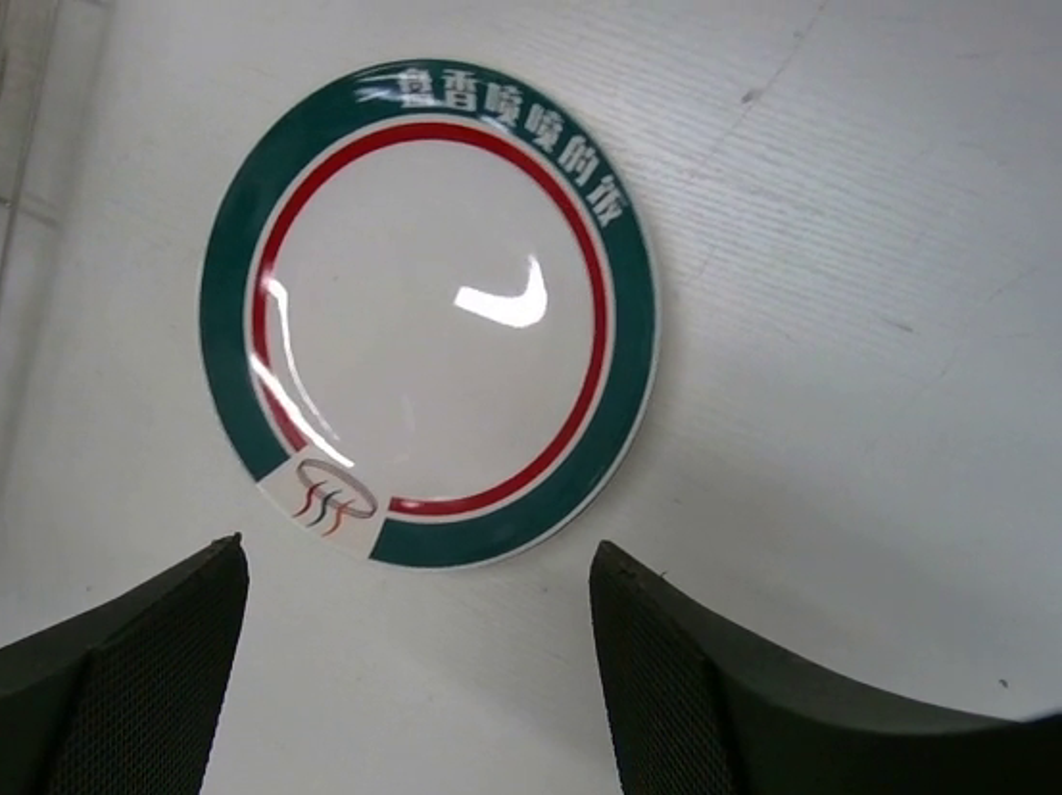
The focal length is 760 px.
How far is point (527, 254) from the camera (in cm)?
28.6
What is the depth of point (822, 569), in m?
0.282
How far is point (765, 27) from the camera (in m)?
0.260
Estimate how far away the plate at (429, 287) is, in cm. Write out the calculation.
Actual span ≈ 19.6 cm
Edge pixels: (348, 75), (508, 554)
Span in the image = √((508 − 348)² + (554 − 75)²) = 505 px
Distance from the camera = focal length × actual span / span in the image = 760 × 19.6 / 505 = 29.5 cm
